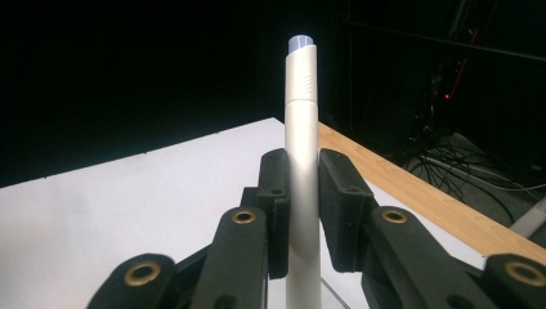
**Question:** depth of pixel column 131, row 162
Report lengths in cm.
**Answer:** ~42.0cm

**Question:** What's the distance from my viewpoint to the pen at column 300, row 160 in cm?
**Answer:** ~8.9cm

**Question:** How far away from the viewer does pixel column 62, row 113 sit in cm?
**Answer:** ~49.9cm

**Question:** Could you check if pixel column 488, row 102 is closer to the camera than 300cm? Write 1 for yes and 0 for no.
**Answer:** 1

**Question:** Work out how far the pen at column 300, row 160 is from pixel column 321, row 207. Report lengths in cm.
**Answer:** ~1.7cm

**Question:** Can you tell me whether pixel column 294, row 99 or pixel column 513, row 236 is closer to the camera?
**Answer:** pixel column 294, row 99

